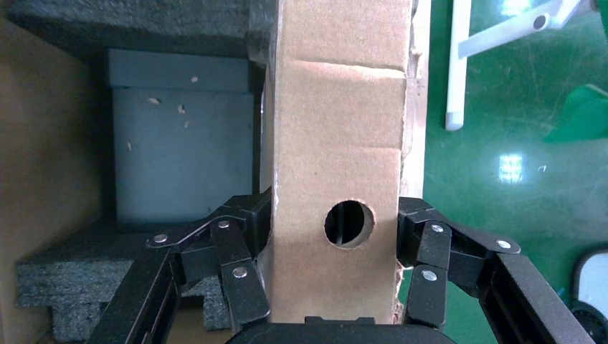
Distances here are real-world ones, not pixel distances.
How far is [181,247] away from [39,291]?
0.856 feet

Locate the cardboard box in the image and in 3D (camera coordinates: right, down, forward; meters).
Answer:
[337, 143], at (0.012, -0.013, 0.123)

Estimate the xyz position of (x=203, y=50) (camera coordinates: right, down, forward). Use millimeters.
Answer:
(-104, -127, 317)

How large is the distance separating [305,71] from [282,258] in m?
0.074

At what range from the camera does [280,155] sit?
12.1 cm

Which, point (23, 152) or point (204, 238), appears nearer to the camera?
point (204, 238)

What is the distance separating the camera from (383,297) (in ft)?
0.429

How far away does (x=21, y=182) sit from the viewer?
0.850 ft

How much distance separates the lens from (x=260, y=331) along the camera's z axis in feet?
0.228

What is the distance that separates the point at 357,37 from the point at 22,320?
0.345m

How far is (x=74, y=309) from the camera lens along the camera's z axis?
0.279m

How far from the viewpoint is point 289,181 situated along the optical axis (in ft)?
0.402

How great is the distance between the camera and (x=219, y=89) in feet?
1.119

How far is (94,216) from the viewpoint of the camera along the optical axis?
0.358 m

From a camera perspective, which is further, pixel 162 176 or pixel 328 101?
pixel 162 176

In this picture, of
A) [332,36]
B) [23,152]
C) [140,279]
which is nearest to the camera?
[140,279]

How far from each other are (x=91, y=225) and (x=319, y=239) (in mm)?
338

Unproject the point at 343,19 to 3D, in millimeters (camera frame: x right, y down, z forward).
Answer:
(15, -60, 120)
